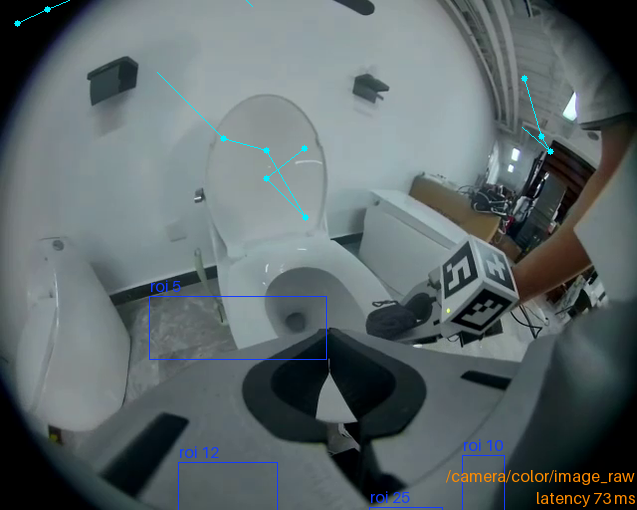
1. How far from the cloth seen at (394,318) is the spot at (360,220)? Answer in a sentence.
A straight line from the spot at (360,220) to the cloth seen at (394,318) would be 1040 mm long.
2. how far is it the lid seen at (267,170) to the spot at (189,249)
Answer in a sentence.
Measured in 3D, the distance from the lid seen at (267,170) to the spot at (189,249) is 627 mm.
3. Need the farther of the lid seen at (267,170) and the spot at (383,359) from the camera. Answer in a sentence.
Looking at the lid seen at (267,170) and the spot at (383,359), the one further back is the lid seen at (267,170).
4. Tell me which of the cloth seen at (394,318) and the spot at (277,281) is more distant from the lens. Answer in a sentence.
Of the cloth seen at (394,318) and the spot at (277,281), the one with the larger depth is the spot at (277,281).
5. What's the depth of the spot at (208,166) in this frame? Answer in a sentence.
From the viewpoint of this photo, the spot at (208,166) is 272 mm away.
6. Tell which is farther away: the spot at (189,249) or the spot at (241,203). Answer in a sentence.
For the spot at (189,249) versus the spot at (241,203), the deeper object is the spot at (189,249).
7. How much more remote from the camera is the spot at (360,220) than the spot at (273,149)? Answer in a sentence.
How much farther the spot at (360,220) is than the spot at (273,149) from the camera: 821 mm.
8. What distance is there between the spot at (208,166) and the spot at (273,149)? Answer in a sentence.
The actual distance between the spot at (208,166) and the spot at (273,149) is close to 172 mm.
